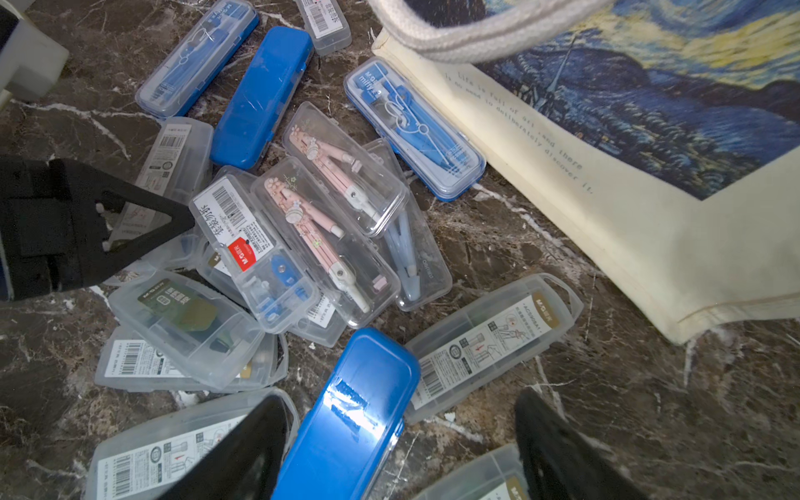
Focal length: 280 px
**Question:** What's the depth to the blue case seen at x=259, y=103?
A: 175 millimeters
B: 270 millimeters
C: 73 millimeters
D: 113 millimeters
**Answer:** B

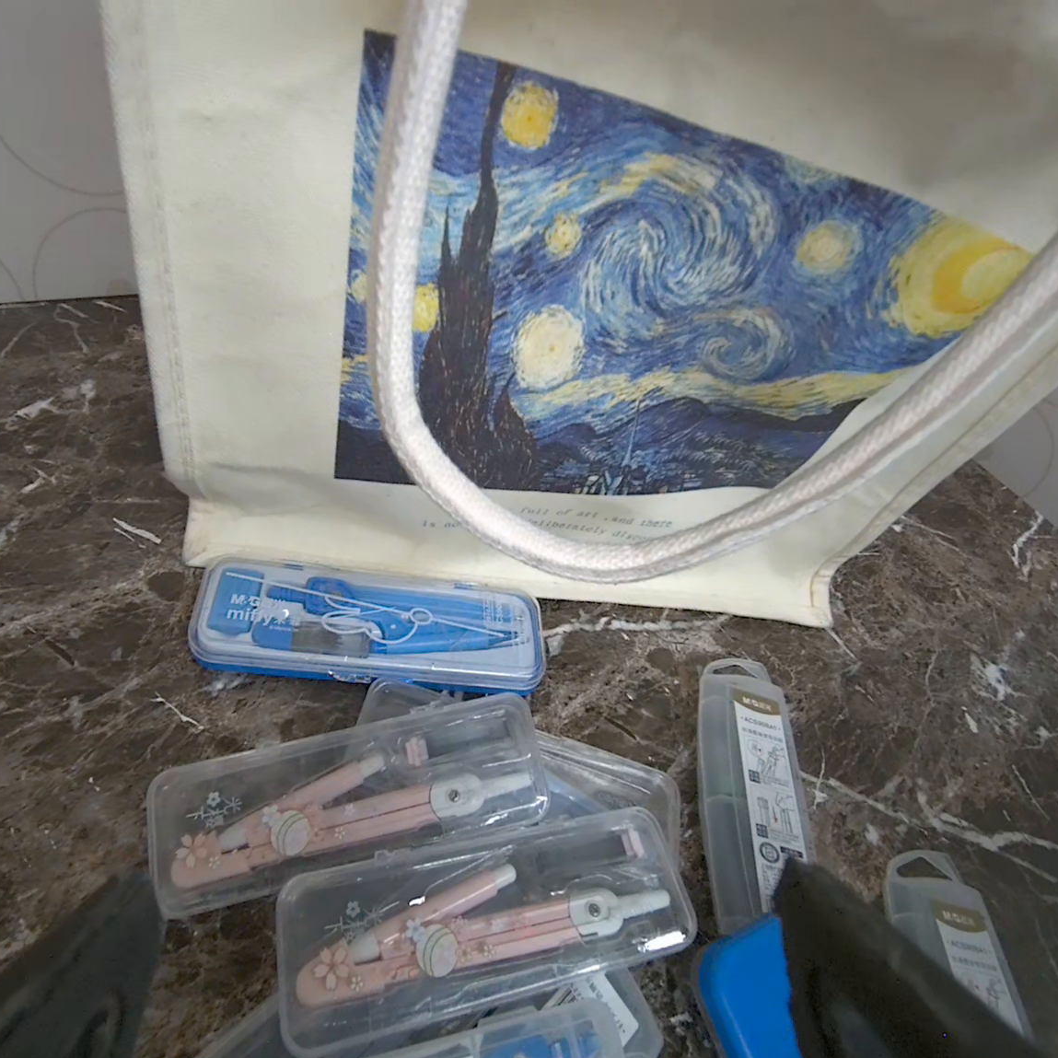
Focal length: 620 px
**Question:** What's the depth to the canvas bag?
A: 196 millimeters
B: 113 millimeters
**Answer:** A

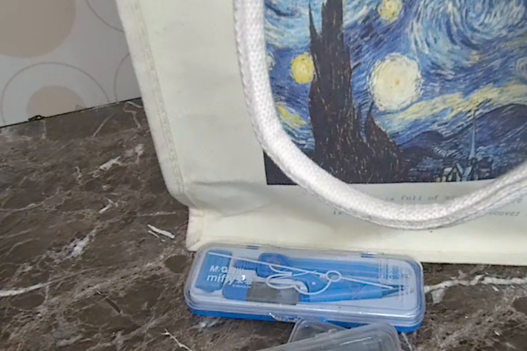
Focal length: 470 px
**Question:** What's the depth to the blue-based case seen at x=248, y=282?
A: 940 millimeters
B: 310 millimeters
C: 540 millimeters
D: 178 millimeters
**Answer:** B

